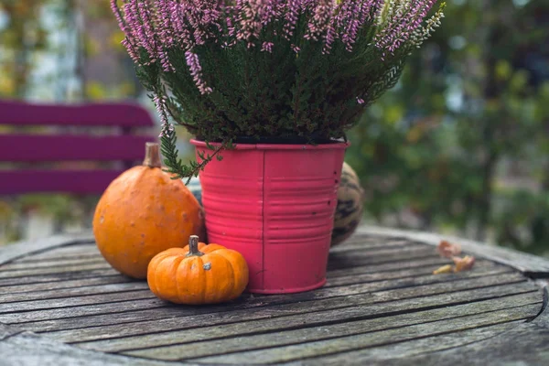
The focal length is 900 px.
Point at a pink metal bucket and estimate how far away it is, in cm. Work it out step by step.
Pixel: (274, 209)
Edges: (252, 144), (301, 290)
Span in the image = √((301 − 252)² + (290 − 144)²) = 154 px
Actual span ≈ 13.7 cm
Distance from the camera = focal length × actual span ÷ span in the image = 900 × 13.7 ÷ 154 = 80.1 cm
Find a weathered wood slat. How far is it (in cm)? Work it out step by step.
Pixel: (274, 300)
Edges: (0, 318), (520, 278)
Span in the image = √((520 − 0)² + (318 − 278)²) = 522 px
Actual span ≈ 46.6 cm
Distance from the camera = focal length × actual span ÷ span in the image = 900 × 46.6 ÷ 522 = 80.3 cm
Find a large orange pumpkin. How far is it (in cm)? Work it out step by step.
Pixel: (145, 216)
Edges: (112, 265), (170, 176)
Span in the image = √((170 − 112)² + (265 − 176)²) = 106 px
Actual span ≈ 9.9 cm
Distance from the camera = focal length × actual span ÷ span in the image = 900 × 9.9 ÷ 106 = 84.1 cm
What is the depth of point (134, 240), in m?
0.819
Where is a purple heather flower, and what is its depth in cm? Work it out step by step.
Pixel: (197, 71)
Edges: (188, 50), (206, 93)
Span in the image = √((206 − 188)² + (93 − 50)²) = 47 px
Actual span ≈ 3.8 cm
Distance from the camera = focal length × actual span ÷ span in the image = 900 × 3.8 ÷ 47 = 72.8 cm
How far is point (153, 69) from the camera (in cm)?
76.3
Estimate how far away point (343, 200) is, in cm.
90.6
